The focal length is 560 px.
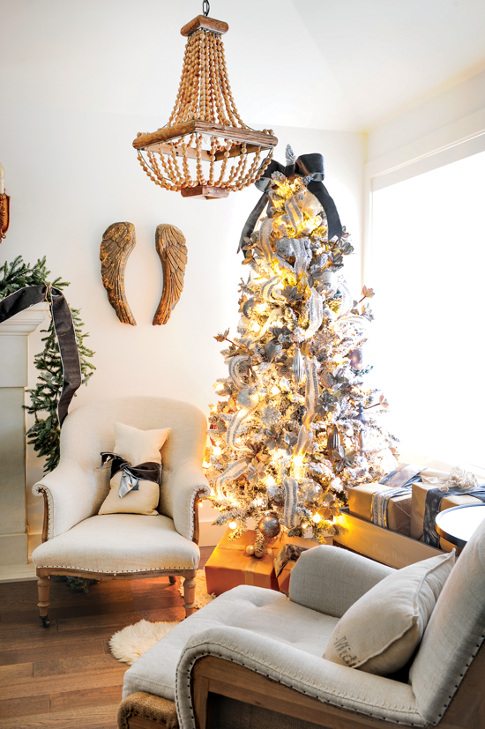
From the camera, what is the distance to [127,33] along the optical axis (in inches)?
118

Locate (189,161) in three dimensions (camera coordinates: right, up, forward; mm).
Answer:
(-325, 1235, 3395)

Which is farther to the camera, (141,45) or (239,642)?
(141,45)

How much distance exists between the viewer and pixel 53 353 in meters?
3.06

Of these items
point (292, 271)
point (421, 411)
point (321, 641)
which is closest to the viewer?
point (321, 641)

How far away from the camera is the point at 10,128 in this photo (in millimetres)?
3193

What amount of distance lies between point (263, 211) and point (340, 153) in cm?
120

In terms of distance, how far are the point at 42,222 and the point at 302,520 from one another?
2.25 m

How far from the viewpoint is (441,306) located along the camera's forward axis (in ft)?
10.5

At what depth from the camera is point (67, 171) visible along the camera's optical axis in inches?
131

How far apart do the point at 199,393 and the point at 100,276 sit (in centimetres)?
97

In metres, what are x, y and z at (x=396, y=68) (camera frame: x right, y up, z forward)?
(0.87, 1.68, 3.15)

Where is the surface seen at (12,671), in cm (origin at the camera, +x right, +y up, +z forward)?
(-92, -122, 222)

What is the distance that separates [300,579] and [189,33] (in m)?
1.80

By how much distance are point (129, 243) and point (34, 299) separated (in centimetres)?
72

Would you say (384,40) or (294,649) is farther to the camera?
(384,40)

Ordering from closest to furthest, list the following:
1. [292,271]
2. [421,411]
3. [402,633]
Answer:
[402,633] → [292,271] → [421,411]

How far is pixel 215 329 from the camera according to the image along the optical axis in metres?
3.67

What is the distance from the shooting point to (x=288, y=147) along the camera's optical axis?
281 cm

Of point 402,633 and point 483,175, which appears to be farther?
point 483,175

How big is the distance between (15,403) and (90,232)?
1.11 m

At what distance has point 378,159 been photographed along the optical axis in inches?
145

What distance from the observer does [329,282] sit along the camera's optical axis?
2.68m
